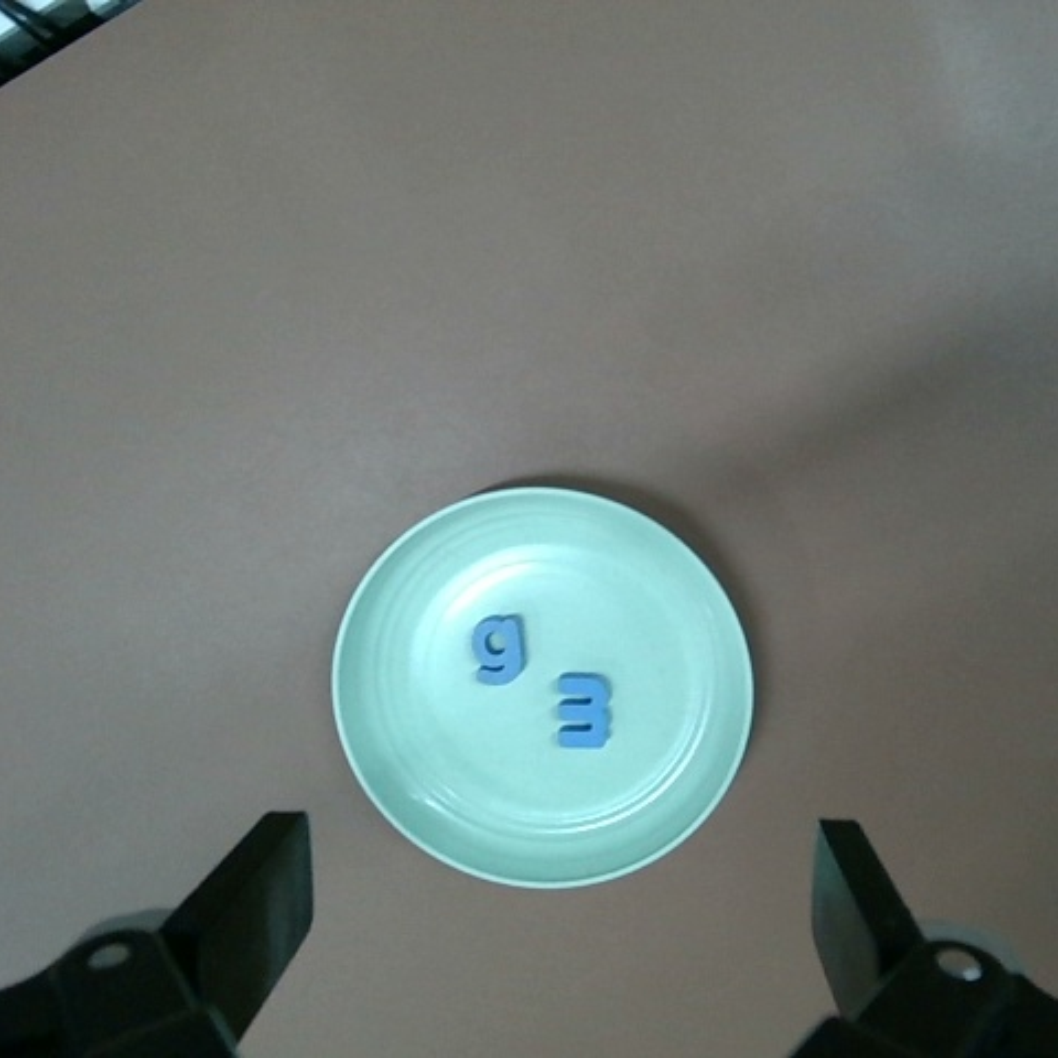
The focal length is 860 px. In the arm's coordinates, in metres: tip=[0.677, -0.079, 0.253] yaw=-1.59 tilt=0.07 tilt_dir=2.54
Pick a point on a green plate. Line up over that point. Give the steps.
Green plate: pixel (547, 684)
Where the gripper would land: (618, 590)
Gap right in the picture ~ -0.036 m
Gap up in the picture ~ -0.048 m
Picture right, in the arm's axes = (cos(yaw), sin(yaw)) = (cos(-1.59), sin(-1.59)) = (-0.019, -1.000)
Picture up, in the arm's axes = (-sin(yaw), cos(yaw)) = (1.000, -0.019)
Move = gap right * picture right + gap up * picture up = -0.036 * (-0.019, -1.000) + (-0.048) * (1.000, -0.019) = (-0.047, 0.037) m
Goal = tip + move = (0.677, -0.079) + (-0.047, 0.037) = (0.630, -0.042) m
Length of the move = sqrt((-0.047)**2 + 0.037**2) = 0.060 m
Already lined up (within 0.02 m)? 0.060 >= 0.02, so no
